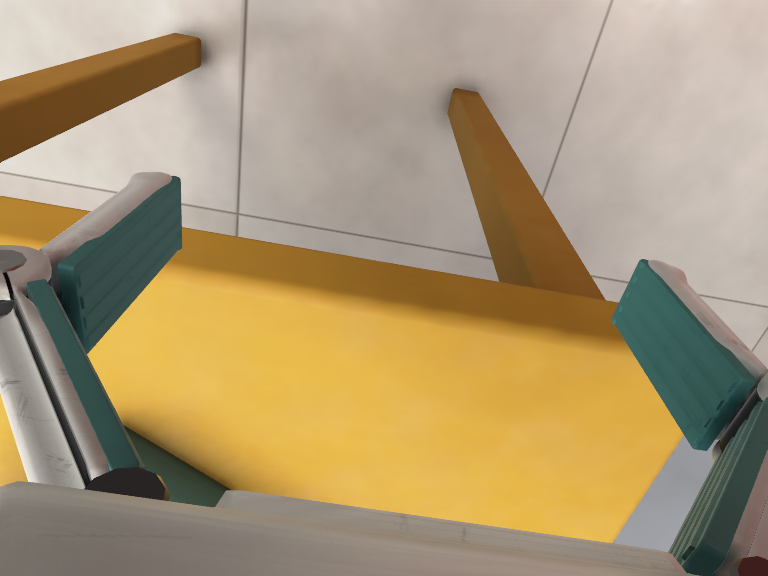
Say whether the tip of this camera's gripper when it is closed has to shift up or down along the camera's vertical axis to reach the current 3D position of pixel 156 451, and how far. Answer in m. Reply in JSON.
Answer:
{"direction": "down", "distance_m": 0.105}

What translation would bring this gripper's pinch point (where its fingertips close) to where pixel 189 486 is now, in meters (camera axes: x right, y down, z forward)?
(-0.119, 0.125, 0.132)

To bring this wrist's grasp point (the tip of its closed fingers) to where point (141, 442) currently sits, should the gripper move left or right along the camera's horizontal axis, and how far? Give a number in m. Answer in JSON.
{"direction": "left", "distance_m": 0.144}

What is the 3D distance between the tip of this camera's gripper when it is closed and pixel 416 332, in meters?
0.097

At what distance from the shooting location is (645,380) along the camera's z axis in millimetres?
273

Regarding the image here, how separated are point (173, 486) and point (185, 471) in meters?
0.012

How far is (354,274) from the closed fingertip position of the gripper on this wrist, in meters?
0.106

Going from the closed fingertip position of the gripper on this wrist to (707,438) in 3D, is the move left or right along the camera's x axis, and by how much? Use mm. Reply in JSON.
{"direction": "right", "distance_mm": 71}

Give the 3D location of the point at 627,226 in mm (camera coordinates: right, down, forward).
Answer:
(498, -126, 1089)

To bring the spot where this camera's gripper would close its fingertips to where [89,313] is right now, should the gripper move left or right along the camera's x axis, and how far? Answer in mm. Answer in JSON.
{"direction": "left", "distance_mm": 74}

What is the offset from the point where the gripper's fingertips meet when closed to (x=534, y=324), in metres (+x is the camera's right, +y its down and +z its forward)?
(0.067, 0.030, 0.093)

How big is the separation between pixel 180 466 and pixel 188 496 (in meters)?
0.018

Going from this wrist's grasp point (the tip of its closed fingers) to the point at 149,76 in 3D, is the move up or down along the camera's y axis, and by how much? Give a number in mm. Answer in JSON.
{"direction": "up", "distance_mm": 286}

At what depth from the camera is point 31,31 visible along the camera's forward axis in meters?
0.935

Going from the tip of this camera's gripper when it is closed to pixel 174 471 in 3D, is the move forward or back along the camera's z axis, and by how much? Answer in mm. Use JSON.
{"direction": "forward", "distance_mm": 130}

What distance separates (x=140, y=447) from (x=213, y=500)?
0.171 ft

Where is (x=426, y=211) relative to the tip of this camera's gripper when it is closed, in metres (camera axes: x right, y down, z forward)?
(0.079, -0.144, 0.914)

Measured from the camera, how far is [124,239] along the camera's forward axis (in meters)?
0.130

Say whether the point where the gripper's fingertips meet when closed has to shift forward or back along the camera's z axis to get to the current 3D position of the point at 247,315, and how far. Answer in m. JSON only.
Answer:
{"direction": "forward", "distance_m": 0.088}

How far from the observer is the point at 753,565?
6.1 cm
